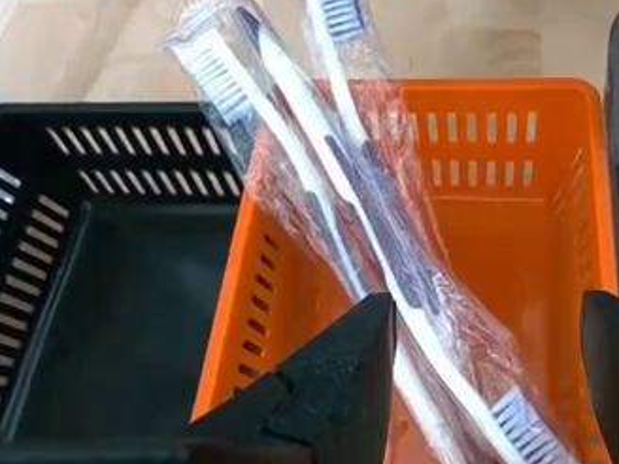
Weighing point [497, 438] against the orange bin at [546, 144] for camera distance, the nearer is point [497, 438].
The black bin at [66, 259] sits 27.1cm from the camera.
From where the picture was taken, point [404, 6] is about 29.6cm away.
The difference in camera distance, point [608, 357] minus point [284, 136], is -10.9cm.
